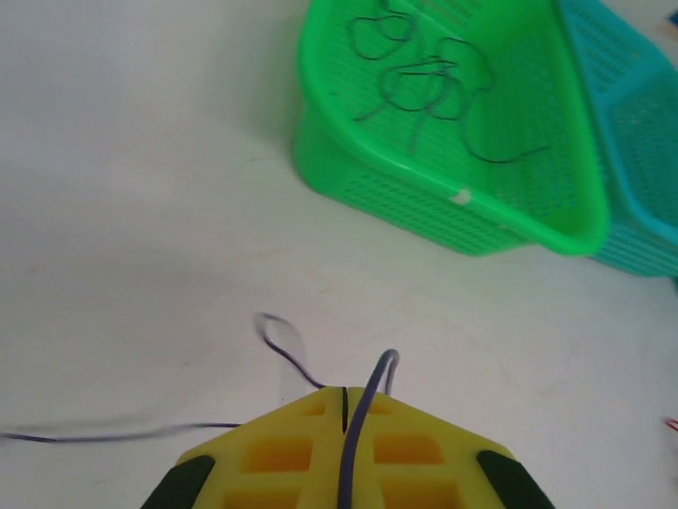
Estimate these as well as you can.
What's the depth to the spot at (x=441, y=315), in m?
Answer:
0.328 m
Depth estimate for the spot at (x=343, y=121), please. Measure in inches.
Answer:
8.6 in
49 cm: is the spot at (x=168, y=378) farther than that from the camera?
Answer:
no
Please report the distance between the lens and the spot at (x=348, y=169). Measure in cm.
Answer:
26.3 cm
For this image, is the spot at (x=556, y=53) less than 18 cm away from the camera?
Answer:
no
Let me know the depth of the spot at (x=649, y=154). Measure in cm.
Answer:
55.3 cm
